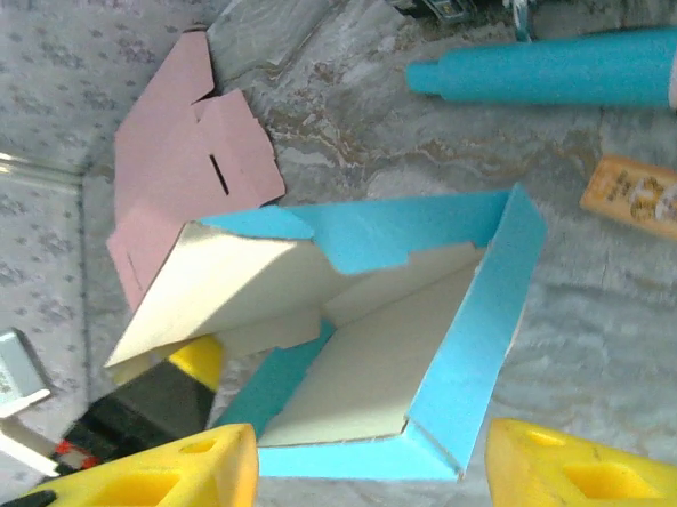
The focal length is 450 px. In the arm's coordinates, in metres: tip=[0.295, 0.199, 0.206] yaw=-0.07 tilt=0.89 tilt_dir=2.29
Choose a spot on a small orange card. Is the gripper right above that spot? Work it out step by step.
Small orange card: at (670, 204)
Spot straight below the gripper: (607, 376)
Offset right in the picture: about 0.038 m
Offset up in the picture: about 0.082 m
Picture right, in the arm's axes = (cos(yaw), sin(yaw)) = (cos(-0.07), sin(-0.07)) = (0.998, -0.070)
Picture up, in the arm's axes = (-sin(yaw), cos(yaw)) = (0.070, 0.998)
Move = offset right * picture right + offset up * picture up = 0.038 * (0.998, -0.070) + 0.082 * (0.070, 0.998) = (0.044, 0.079) m
Target = tip + move = (0.295, 0.199) + (0.044, 0.079) = (0.339, 0.278) m
Distance to move = sqrt(0.044^2 + 0.079^2) = 0.090 m
Lined up (within 0.02 m)? 0.090 >= 0.02, so no
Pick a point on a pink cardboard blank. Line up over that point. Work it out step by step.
Pink cardboard blank: at (194, 154)
Spot straight below the gripper: (607, 376)
Offset right in the picture: about -0.363 m
Offset up in the picture: about 0.215 m
Picture right, in the arm's axes = (cos(yaw), sin(yaw)) = (cos(-0.07), sin(-0.07)) = (0.998, -0.070)
Picture up, in the arm's axes = (-sin(yaw), cos(yaw)) = (0.070, 0.998)
Move = offset right * picture right + offset up * picture up = -0.363 * (0.998, -0.070) + 0.215 * (0.070, 0.998) = (-0.347, 0.240) m
Target = tip + move = (0.295, 0.199) + (-0.347, 0.240) = (-0.052, 0.439) m
Distance to move = sqrt((-0.347)^2 + 0.240^2) = 0.422 m
Lined up before the move (within 0.02 m)? 0.422 >= 0.02, so no
